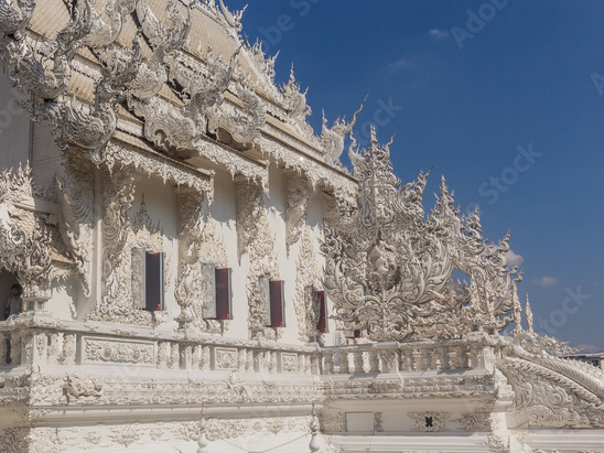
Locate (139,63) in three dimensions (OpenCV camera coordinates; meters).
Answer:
(-2.22, -2.23, 10.08)

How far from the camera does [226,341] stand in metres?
10.2

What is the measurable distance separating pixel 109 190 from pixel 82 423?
4031 millimetres

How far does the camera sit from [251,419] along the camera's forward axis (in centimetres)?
1042

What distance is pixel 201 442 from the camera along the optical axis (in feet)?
28.4

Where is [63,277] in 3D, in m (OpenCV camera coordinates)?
(-3.34, 0.71, 10.33)

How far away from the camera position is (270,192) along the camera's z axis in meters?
15.5

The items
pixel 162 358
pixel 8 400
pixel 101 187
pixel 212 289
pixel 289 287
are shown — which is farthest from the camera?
pixel 289 287

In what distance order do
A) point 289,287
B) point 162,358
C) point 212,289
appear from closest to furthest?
point 162,358, point 212,289, point 289,287

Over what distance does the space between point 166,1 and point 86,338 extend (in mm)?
10683

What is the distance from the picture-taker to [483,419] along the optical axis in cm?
1058

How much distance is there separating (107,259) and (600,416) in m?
7.08

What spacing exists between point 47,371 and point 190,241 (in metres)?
5.11

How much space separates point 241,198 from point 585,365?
20.6 feet

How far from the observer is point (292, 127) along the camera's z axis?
17.8 m

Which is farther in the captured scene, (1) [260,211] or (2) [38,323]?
(1) [260,211]

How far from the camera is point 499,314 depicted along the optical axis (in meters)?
11.5

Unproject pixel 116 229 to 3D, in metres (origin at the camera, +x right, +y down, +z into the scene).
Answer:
(-2.70, 0.05, 10.80)

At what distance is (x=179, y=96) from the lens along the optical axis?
509 inches

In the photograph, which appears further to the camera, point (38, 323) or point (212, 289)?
point (212, 289)

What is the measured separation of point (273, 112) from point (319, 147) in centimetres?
148

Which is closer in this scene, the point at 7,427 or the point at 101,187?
the point at 7,427

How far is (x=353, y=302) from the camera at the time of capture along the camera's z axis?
11.6 meters
